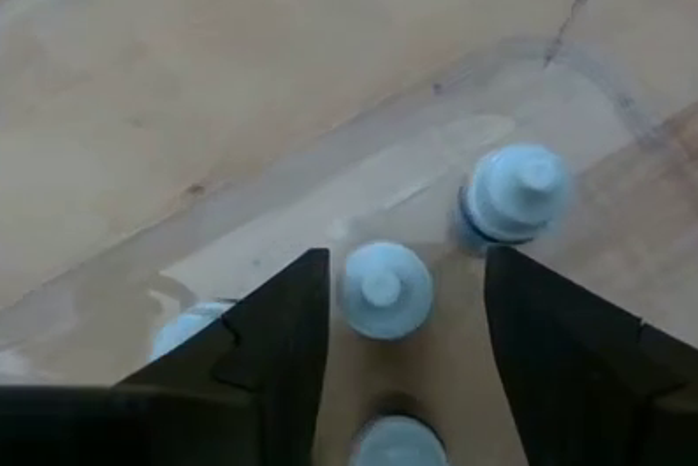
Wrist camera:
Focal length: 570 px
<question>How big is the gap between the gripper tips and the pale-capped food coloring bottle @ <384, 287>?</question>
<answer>0.3 in</answer>
